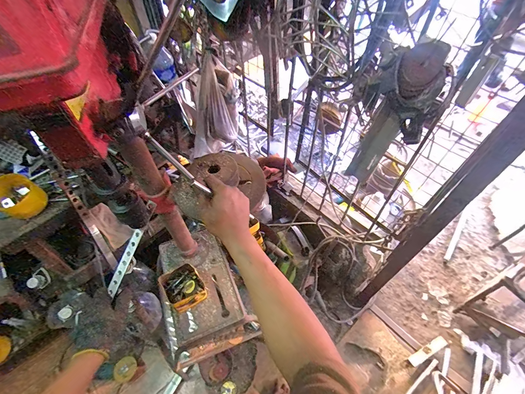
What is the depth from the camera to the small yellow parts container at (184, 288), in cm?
93.9
